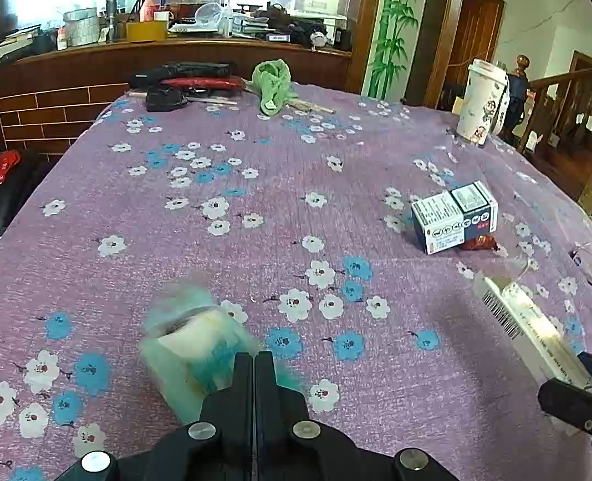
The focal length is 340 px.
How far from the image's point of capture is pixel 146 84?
0.517 metres

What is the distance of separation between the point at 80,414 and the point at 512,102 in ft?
10.500

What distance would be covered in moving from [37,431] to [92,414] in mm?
34

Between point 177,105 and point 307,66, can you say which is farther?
point 307,66

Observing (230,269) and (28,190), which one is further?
(28,190)

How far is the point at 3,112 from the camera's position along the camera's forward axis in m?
0.728

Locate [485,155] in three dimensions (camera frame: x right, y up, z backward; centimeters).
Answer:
(38.2, 17.6, -59.3)

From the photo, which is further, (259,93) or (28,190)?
(28,190)

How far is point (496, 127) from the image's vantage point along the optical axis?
0.625m

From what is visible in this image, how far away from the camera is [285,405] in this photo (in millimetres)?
85

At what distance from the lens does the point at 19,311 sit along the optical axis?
16.5 cm

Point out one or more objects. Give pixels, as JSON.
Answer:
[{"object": "blurred teal tissue pack", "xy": [195, 342]}]

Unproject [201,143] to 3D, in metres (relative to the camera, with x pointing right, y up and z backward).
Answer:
(-0.114, 0.122, -0.399)

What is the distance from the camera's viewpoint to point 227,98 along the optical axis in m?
0.561

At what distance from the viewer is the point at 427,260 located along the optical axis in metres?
0.287

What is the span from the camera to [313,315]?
21.7 centimetres

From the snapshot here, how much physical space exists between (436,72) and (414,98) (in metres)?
0.144

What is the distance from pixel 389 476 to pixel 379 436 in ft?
0.363
